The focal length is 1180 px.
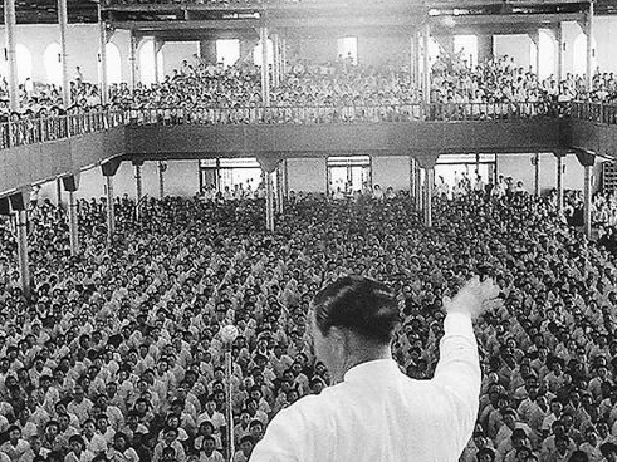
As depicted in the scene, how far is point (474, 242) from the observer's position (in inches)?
1164

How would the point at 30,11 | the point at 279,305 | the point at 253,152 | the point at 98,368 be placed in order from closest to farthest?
the point at 98,368
the point at 279,305
the point at 253,152
the point at 30,11

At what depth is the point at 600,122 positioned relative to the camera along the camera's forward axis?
29438 millimetres

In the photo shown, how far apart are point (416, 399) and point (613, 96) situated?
89.8 feet

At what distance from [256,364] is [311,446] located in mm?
13346

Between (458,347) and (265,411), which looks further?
(265,411)

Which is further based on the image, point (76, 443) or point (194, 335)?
point (194, 335)

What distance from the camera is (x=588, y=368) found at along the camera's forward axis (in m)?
16.7

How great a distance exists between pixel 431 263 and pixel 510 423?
1318 centimetres

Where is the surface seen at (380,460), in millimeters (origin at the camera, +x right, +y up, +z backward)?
(218, -698, -3591)

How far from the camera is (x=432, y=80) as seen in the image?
139 feet

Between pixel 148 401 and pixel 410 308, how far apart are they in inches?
284

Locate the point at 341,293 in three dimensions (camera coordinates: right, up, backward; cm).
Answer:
(10, -19, -361)

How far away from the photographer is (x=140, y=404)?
1473cm

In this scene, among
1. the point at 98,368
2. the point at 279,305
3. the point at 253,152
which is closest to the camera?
the point at 98,368

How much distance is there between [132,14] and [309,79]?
817 centimetres

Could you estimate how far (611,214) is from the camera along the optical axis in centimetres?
3731

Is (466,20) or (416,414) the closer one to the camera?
(416,414)

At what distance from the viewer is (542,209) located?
37.5m

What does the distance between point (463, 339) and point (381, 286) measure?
19.1 inches

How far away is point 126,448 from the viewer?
42.9 feet

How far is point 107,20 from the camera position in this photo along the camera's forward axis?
38.4 m

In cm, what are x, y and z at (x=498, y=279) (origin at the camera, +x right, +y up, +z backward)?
(382, -97, -2367)
